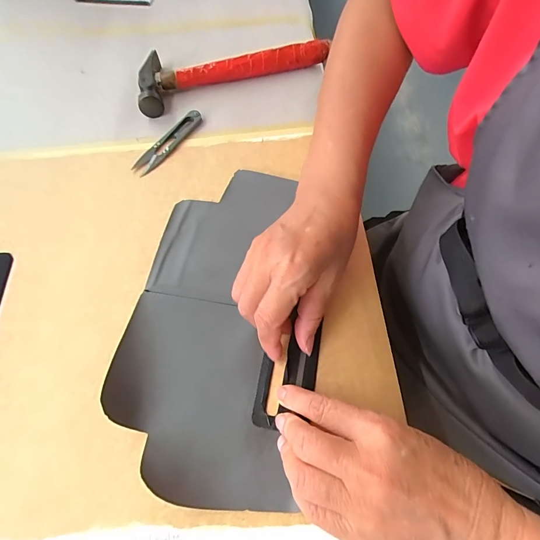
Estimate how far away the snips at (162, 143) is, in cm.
38.5
